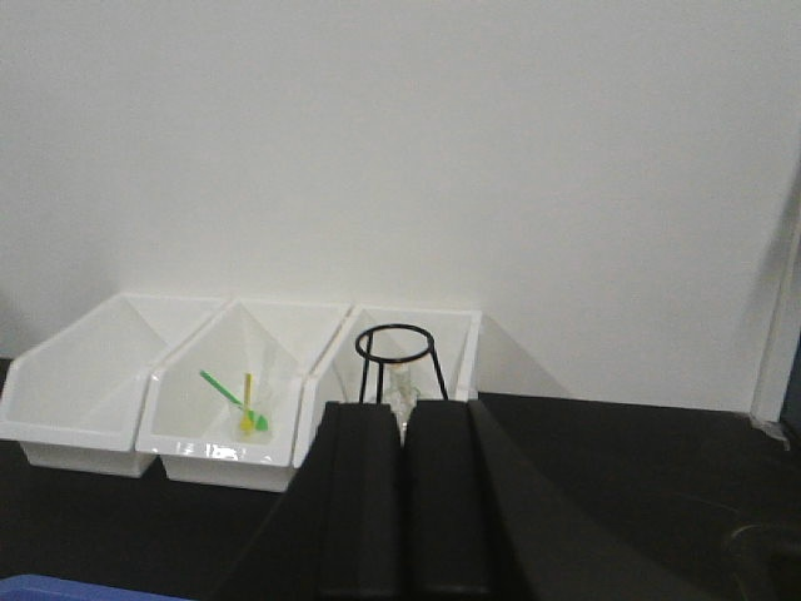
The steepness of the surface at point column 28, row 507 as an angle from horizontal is 0°.
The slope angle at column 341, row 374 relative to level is 89°.
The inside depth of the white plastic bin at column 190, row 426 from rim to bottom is 101 millimeters.
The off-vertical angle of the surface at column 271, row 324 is 5°.
